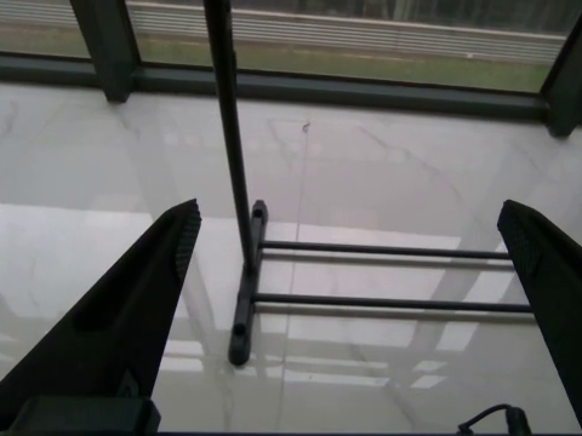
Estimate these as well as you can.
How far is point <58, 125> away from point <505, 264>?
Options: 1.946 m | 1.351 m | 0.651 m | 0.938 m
1.351 m

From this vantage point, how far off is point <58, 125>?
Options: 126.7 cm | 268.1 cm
126.7 cm

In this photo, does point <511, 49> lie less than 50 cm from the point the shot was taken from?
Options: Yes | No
No

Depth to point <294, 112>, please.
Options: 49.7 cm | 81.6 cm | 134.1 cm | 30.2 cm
134.1 cm

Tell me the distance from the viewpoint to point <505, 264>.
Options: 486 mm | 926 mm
926 mm

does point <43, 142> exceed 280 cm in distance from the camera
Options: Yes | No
No

